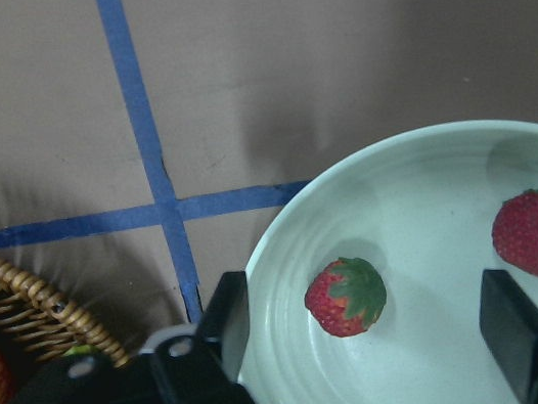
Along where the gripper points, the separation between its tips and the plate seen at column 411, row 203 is 1.8 in.
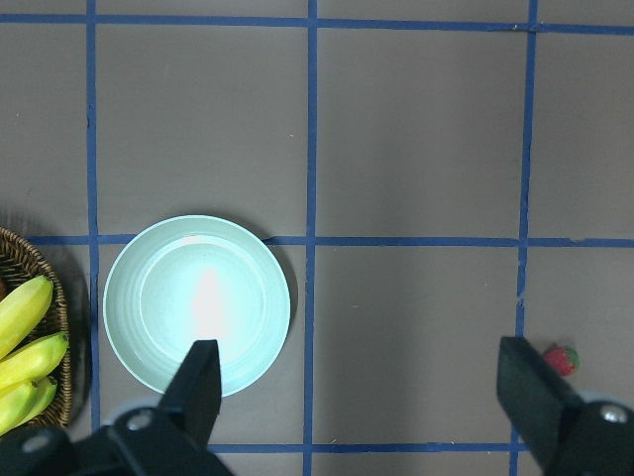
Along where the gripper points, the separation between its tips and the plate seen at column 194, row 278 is 13.2 in.
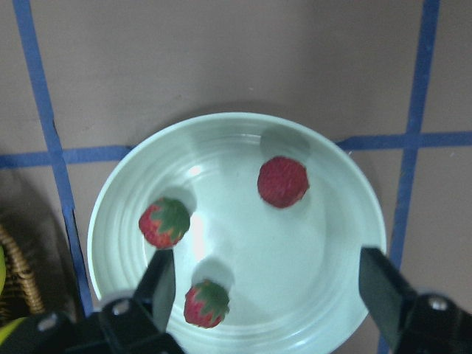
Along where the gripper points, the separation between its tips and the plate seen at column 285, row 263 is 3.3 in.
